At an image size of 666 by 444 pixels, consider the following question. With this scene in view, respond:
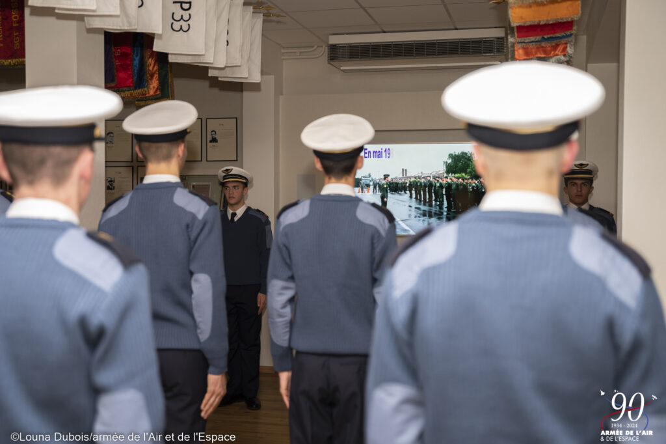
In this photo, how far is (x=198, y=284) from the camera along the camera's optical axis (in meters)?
2.50

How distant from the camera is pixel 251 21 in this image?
4.79 meters

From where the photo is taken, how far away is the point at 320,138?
2764mm

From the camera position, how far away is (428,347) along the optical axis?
1215mm

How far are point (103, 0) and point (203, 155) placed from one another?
12.4 ft

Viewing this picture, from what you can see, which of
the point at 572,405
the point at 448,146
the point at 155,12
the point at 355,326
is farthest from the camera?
the point at 448,146

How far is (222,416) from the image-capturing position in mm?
4898

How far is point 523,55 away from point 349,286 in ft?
5.65

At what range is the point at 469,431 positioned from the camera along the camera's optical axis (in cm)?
119

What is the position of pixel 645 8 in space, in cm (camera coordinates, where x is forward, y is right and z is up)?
(276, 140, 95)

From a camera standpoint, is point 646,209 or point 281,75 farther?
point 281,75

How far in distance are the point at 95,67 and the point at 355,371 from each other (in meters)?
2.25

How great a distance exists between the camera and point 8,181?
1.43m

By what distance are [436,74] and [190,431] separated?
5.02m

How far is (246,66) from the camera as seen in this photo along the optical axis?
485 centimetres

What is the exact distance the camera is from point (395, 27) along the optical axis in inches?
236

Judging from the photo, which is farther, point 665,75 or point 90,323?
point 665,75

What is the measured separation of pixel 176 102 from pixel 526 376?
2.14 m

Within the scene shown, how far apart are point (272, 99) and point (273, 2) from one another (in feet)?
4.53

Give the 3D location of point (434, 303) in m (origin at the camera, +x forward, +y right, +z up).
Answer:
(1.21, 0.20, -0.16)

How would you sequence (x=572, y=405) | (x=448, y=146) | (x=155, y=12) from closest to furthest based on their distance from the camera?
(x=572, y=405) < (x=155, y=12) < (x=448, y=146)

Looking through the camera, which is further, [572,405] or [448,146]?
[448,146]

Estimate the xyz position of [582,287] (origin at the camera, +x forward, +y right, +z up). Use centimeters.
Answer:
(115, 46, -12)
